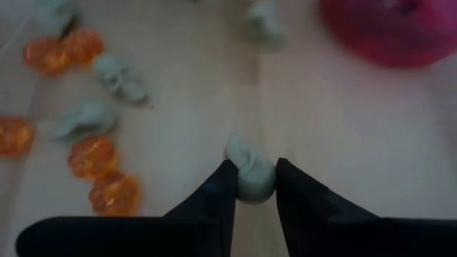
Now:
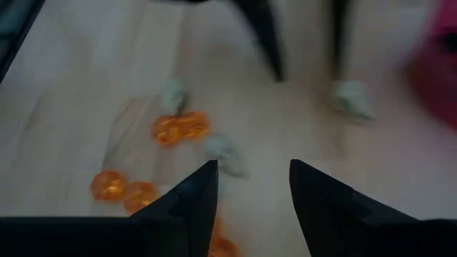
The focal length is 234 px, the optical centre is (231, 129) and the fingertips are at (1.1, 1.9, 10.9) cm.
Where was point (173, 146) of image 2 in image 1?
[56, 74]
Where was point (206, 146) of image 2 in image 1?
[97, 71]
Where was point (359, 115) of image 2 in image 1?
[270, 37]
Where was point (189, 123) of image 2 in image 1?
[78, 44]
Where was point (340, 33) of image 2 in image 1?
out of view
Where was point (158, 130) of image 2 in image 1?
[37, 56]
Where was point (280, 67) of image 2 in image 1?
out of view
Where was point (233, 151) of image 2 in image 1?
[130, 73]
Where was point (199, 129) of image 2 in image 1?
[91, 52]
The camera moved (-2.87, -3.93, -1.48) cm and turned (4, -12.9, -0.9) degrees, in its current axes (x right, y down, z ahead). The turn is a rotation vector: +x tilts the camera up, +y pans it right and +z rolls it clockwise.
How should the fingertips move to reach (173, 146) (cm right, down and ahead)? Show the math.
Same point in image 1: (56, 74)
Lens distortion: small
With the camera's turn undone = (56, 74) rotated by (-4, 12.9, 0.9) degrees = (130, 95)
Shift in y = 95 - 146 = -51 px
Pixels from centre = 95 - 129 = -34 px
Depth = (focal length * move down - pixels from centre * move ahead) / shift = (234 * (-3.93) - (-34) * (-1.48)) / (-51) = (-919.62 - 50.32) / (-51) = -969.94 / (-51) = 19.0 cm
Right of the camera = (x - centre x) * depth / focal length = (173 - 231) * 19.0 / 234 = -4.7 cm
Down from the camera = (y - centre y) * depth / focal length = (146 - 129) * 19.0 / 234 = 1.4 cm
Offset = (right, down, depth) - fingertips = (-4.7, 1.4, 19.0) - (1.1, 1.9, 10.9) = (-5.8, -0.5, 8.1) cm
Between the fingers? no
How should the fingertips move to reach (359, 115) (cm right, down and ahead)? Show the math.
Same point in image 1: (270, 37)
Lens distortion: small
With the camera's turn undone = (270, 37) rotated by (-4, 12.9, 0.9) degrees = (327, 51)
Shift in y = 51 - 115 = -64 px
Pixels from centre = 51 - 129 = -78 px
Depth = (focal length * move down - pixels from centre * move ahead) / shift = (234 * (-3.93) - (-78) * (-1.48)) / (-64) = (-919.62 - 115.44) / (-64) = -1035.06 / (-64) = 16.2 cm
Right of the camera = (x - centre x) * depth / focal length = (359 - 231) * 16.2 / 234 = 8.9 cm
Down from the camera = (y - centre y) * depth / focal length = (115 - 129) * 16.2 / 234 = -1.0 cm
Offset = (right, down, depth) - fingertips = (8.9, -1.0, 16.2) - (1.1, 1.9, 10.9) = (7.8, -2.9, 5.3) cm
Between the fingers? no
